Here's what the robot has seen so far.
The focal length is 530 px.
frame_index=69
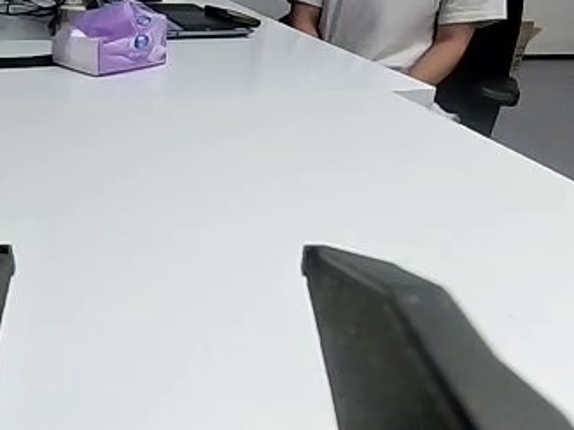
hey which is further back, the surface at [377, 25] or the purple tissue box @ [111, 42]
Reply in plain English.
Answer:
Between the purple tissue box @ [111, 42] and the surface at [377, 25], the one that lies farther from the camera is the surface at [377, 25].
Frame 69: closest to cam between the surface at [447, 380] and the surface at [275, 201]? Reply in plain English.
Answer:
In the comparison between the surface at [447, 380] and the surface at [275, 201], the closer to the camera is the surface at [447, 380].
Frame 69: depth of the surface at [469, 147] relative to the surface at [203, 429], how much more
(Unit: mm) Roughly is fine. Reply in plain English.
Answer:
Relative to the surface at [203, 429], the surface at [469, 147] is further back by 311mm.
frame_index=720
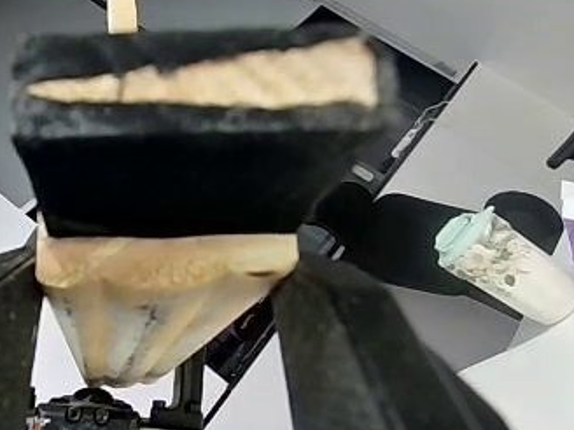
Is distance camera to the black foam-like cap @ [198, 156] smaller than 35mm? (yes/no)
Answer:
No.
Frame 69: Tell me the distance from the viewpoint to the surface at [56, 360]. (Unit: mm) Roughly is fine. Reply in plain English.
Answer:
The surface at [56, 360] sits 205mm from the camera.
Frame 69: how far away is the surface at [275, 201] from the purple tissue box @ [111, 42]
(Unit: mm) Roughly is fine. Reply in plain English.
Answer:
Going straight from the purple tissue box @ [111, 42] to the surface at [275, 201] covers 347mm.
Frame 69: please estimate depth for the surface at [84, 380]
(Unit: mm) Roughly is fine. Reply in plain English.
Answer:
The surface at [84, 380] is at a depth of 198mm.
